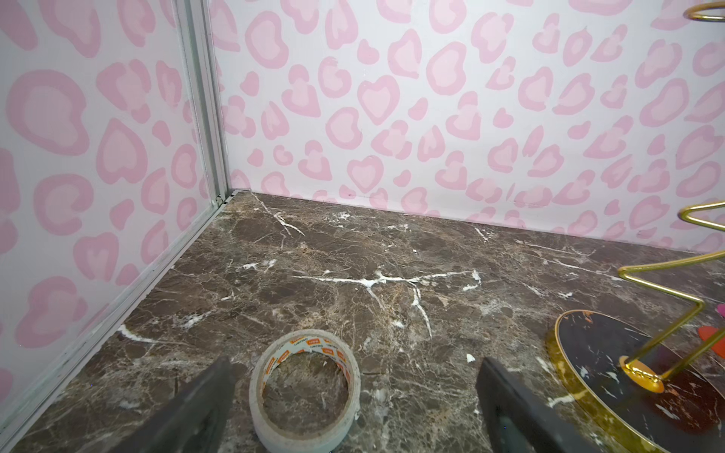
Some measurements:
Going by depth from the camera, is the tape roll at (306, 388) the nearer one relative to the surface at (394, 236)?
Yes

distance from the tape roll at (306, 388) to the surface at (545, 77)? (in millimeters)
561 mm

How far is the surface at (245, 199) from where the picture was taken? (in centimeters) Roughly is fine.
48 cm

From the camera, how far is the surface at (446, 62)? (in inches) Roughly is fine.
17 in

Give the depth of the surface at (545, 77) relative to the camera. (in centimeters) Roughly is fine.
43 cm

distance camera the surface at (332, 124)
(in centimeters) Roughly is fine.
47 cm

